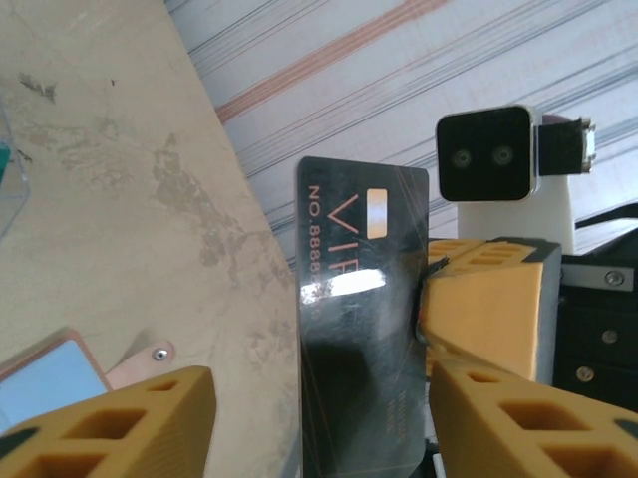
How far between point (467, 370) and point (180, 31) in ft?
2.479

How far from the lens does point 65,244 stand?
0.943 feet

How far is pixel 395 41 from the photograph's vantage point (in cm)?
61.3

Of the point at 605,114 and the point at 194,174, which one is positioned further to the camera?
the point at 605,114

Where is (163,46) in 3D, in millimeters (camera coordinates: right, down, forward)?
(-214, -269, 545)

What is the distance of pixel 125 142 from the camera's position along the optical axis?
391mm

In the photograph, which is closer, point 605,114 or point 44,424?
point 44,424

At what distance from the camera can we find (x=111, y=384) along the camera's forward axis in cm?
27.7

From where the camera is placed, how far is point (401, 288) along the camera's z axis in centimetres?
9.9

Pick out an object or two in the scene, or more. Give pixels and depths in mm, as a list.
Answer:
- black VIP card [364, 329]: 89 mm

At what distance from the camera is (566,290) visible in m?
0.156

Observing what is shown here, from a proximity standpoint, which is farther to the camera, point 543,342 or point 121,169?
point 121,169

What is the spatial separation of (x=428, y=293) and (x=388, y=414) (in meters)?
0.033

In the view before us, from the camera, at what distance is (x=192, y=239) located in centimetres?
43.8

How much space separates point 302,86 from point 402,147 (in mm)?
198

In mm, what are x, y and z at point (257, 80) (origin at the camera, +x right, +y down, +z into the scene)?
(-99, -269, 667)

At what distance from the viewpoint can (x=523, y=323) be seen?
105mm
